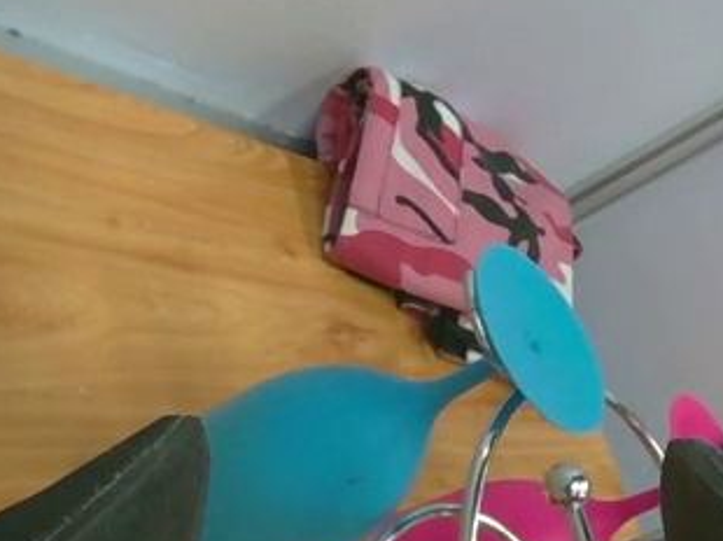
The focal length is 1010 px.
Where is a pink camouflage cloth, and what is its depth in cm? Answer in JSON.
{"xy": [439, 197], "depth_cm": 75.9}
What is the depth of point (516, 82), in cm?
83.7
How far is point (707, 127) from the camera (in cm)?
99.4
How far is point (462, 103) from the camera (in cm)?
84.3
